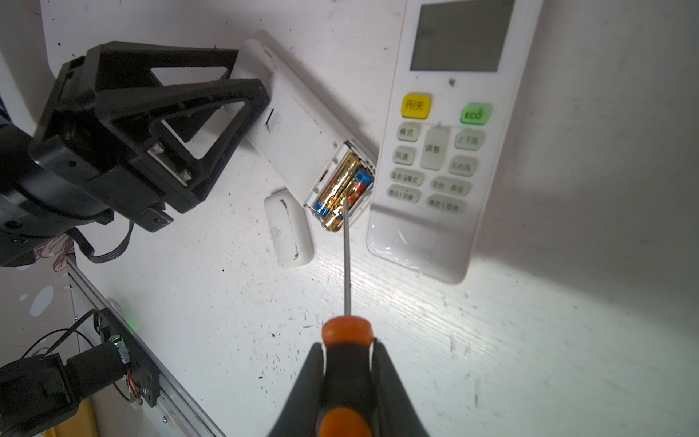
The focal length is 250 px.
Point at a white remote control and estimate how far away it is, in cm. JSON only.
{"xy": [464, 41], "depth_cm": 10.1}
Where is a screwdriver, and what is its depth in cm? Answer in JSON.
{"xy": [348, 395], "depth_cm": 6.8}
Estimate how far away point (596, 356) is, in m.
0.107
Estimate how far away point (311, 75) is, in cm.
15.7
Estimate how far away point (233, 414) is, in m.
0.279
